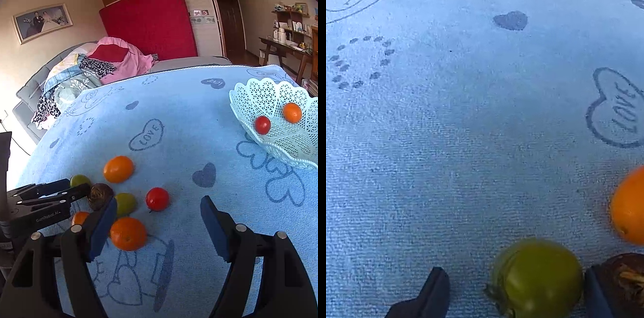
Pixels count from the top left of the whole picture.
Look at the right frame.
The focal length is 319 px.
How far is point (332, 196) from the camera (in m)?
0.14
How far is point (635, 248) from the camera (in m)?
0.15
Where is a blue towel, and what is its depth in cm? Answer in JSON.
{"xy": [364, 171], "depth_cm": 14.8}
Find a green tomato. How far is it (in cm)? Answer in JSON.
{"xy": [538, 283], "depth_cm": 10.8}
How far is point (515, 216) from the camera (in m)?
0.15
